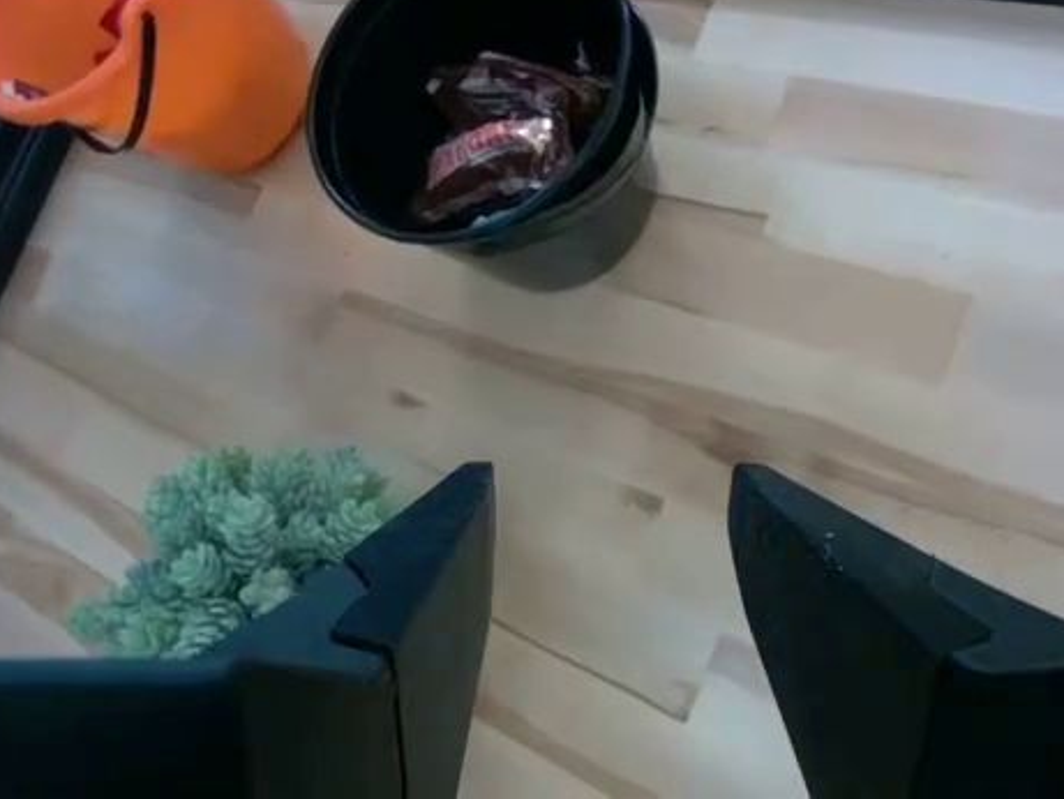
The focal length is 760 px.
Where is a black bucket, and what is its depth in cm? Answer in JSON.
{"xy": [430, 15], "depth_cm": 34.9}
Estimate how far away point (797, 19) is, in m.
0.38
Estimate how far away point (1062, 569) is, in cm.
29.3
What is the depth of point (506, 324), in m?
0.40
